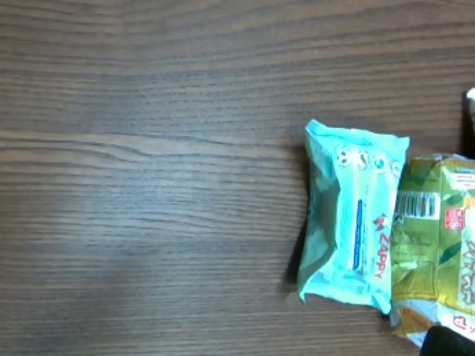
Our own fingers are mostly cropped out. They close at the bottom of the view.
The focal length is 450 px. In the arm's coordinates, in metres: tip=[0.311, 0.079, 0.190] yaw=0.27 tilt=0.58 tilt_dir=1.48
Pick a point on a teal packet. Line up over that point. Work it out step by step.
Teal packet: pixel (357, 157)
Going straight down, the gripper lands at: (104, 268)
Offset right in the picture ≈ 0.165 m
Offset up in the picture ≈ 0.077 m
Picture right, in the arm's axes = (cos(yaw), sin(yaw)) = (cos(0.27), sin(0.27)) = (0.964, 0.267)
Picture up, in the arm's axes = (-sin(yaw), cos(yaw)) = (-0.267, 0.964)
Move = offset right × picture right + offset up × picture up = 0.165 × (0.964, 0.267) + 0.077 × (-0.267, 0.964) = (0.139, 0.118) m
Goal = tip + move = (0.311, 0.079) + (0.139, 0.118) = (0.450, 0.197) m
Distance to move = √(0.139² + 0.118²) = 0.182 m
Lined up before moving (within 0.02 m)? 0.182 ≥ 0.02, so no
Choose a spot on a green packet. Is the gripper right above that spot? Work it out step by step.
Green packet: pixel (445, 226)
Going straight down, the gripper lands at: (104, 268)
Offset right in the picture ≈ 0.235 m
Offset up in the picture ≈ 0.031 m
Picture right, in the arm's axes = (cos(yaw), sin(yaw)) = (cos(0.27), sin(0.27)) = (0.964, 0.267)
Picture up, in the arm's axes = (-sin(yaw), cos(yaw)) = (-0.267, 0.964)
Move = offset right × picture right + offset up × picture up = 0.235 × (0.964, 0.267) + 0.031 × (-0.267, 0.964) = (0.218, 0.093) m
Goal = tip + move = (0.311, 0.079) + (0.218, 0.093) = (0.529, 0.172) m
Distance to move = √(0.218² + 0.093²) = 0.237 m
Lined up (within 0.02 m)? 0.237 ≥ 0.02, so no
